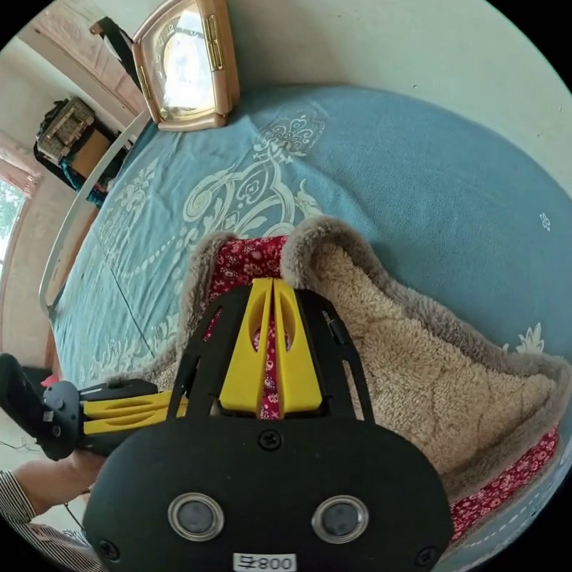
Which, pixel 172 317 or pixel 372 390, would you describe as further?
pixel 172 317

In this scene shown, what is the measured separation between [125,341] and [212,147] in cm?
38.6

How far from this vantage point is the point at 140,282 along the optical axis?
27.6cm

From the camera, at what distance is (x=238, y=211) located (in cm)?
24.2

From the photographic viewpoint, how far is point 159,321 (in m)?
0.239

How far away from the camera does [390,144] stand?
0.196 meters

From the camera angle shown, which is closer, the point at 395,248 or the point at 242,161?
the point at 395,248

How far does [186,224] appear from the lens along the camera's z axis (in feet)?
0.892

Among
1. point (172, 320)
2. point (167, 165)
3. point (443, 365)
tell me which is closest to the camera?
point (443, 365)

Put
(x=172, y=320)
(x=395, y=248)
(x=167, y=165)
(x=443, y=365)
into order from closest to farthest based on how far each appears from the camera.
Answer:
1. (x=443, y=365)
2. (x=395, y=248)
3. (x=172, y=320)
4. (x=167, y=165)

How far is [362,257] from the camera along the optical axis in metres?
0.147

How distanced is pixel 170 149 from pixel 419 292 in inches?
22.63

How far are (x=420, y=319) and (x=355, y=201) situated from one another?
13.2 centimetres

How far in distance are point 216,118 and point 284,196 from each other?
284 mm

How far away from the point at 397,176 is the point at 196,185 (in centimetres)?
29.9

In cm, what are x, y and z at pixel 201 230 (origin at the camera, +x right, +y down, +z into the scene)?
(-11.6, -7.8, 25.6)

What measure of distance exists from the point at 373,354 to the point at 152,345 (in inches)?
10.61

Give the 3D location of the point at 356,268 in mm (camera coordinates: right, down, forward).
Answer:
(55, -13, 150)

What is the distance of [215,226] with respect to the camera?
0.249 meters

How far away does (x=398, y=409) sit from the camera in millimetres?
116

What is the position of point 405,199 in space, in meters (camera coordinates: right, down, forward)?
(0.125, -0.089, 0.176)

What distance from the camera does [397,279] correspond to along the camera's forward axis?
16.2 centimetres

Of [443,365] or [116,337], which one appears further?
[116,337]
